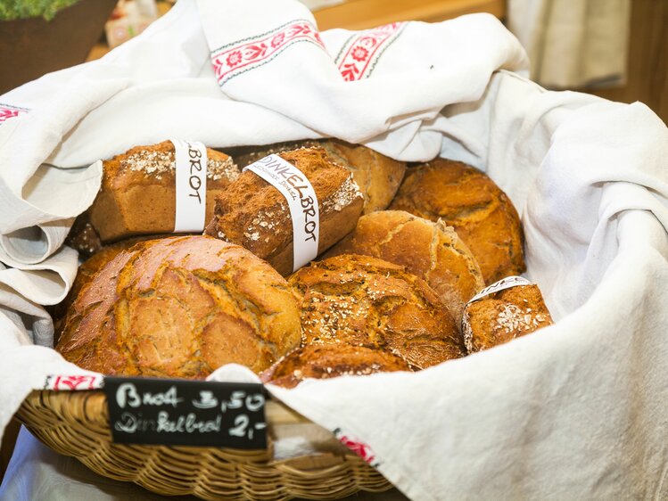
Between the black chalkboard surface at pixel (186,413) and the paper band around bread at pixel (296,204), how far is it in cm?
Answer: approximately 33.6 centimeters
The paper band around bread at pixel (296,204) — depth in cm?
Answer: approximately 113.3 centimeters
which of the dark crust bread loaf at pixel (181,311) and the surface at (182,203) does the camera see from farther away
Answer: the surface at (182,203)
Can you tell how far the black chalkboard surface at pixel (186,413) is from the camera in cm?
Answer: approximately 87.5 centimeters
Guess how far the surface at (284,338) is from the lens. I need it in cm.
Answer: approximately 101.9 centimeters
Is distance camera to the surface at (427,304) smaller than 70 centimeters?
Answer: no
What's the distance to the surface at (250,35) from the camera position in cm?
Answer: approximately 132.8 centimeters
